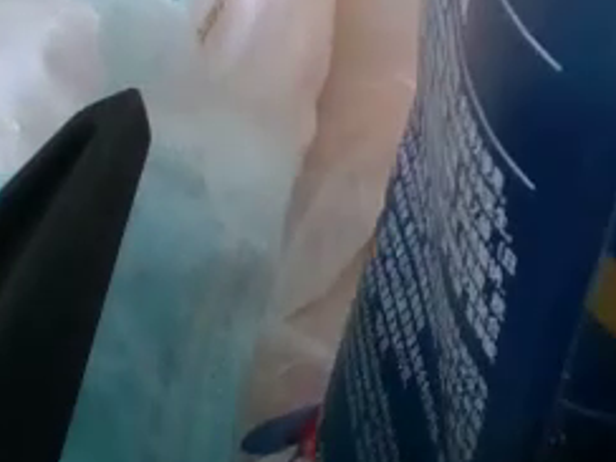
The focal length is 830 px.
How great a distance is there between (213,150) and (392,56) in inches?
3.25

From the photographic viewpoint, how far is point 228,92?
0.582 feet

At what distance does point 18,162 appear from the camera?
126mm

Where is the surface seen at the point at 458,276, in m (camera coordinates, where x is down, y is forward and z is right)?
(0.004, 0.081, 0.015)

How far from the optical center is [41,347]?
9.2cm

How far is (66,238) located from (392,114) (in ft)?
0.465

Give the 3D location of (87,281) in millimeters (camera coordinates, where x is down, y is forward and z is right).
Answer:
(6, 103, -25)

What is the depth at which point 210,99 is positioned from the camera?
171 mm

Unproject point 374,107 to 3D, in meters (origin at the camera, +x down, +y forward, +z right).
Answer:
(-0.034, 0.228, 0.019)

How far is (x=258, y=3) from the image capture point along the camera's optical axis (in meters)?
0.200

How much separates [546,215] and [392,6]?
0.172 meters

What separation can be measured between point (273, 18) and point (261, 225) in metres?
0.068

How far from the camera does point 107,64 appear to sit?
0.498 ft

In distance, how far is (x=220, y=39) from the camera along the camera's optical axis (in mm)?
184

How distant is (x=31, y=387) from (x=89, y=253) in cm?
1.8

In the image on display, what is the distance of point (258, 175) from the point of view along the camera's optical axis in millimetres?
167

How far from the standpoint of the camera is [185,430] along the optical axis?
5.21 inches

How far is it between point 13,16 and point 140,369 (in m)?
0.065
